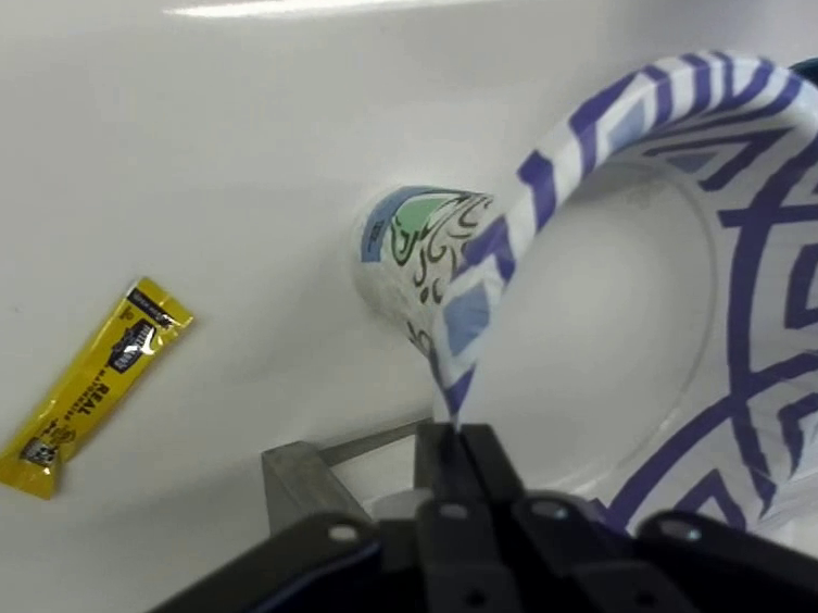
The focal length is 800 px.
Hey, how wide's the yellow packet @ (91, 387)?

2.7 cm

Work out how long the yellow packet @ (91, 387) is.

11.0 cm

Please tell me the depth of the yellow packet @ (91, 387) as seen from the camera.

34.7 cm

